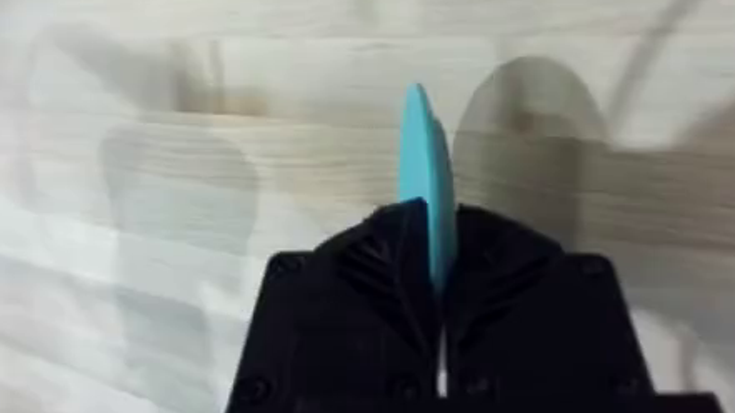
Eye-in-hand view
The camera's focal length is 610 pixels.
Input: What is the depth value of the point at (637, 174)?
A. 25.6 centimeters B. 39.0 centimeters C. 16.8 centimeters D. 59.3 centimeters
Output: A. 25.6 centimeters
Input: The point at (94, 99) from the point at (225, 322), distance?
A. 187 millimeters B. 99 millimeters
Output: A. 187 millimeters
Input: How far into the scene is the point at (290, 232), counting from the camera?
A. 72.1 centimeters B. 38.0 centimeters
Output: B. 38.0 centimeters
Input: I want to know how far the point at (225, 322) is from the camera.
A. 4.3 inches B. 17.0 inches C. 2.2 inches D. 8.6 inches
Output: B. 17.0 inches
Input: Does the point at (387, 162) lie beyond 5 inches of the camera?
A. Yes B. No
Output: A. Yes
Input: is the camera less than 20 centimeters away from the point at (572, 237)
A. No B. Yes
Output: A. No
